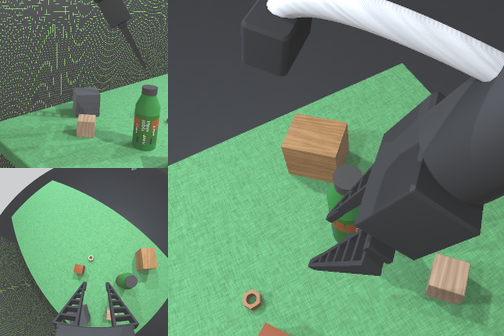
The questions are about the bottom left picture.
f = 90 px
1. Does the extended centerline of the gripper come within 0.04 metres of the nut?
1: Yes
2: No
1
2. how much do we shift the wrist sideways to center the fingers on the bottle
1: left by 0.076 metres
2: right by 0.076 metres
2
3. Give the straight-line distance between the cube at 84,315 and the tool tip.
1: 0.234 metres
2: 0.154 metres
2
